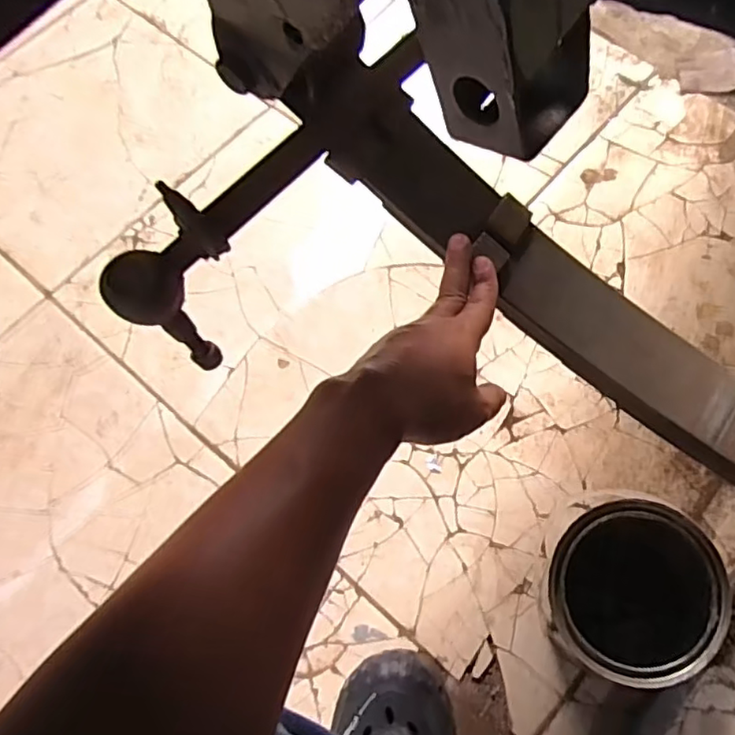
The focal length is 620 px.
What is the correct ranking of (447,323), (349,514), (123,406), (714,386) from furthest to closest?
(123,406) → (714,386) → (447,323) → (349,514)

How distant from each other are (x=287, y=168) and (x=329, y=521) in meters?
0.239

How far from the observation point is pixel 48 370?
86.9 centimetres

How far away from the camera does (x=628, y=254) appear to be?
0.763 metres

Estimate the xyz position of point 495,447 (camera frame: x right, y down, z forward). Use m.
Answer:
(0.154, 0.095, 0.711)

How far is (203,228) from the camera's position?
1.277 feet

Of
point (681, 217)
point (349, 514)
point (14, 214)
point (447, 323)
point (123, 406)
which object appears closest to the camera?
point (349, 514)

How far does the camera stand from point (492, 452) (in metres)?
0.709

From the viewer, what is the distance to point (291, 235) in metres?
0.898

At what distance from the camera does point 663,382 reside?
43.3 centimetres

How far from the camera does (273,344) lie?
82.2cm

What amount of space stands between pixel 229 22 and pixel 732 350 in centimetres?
62.1

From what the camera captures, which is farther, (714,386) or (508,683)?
(508,683)

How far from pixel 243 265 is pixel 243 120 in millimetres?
257

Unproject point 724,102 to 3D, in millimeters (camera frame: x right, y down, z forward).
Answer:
(506, -375, 818)

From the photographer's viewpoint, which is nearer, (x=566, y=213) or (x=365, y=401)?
(x=365, y=401)

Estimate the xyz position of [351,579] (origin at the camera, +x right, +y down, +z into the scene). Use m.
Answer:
(-0.012, 0.235, 0.689)

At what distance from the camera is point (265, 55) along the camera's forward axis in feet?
1.241

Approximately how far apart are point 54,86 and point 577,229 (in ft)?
2.736

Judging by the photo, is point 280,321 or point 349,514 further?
point 280,321

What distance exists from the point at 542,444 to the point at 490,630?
0.700 ft

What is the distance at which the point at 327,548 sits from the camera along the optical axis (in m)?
0.284

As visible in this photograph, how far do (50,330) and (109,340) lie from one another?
69 mm
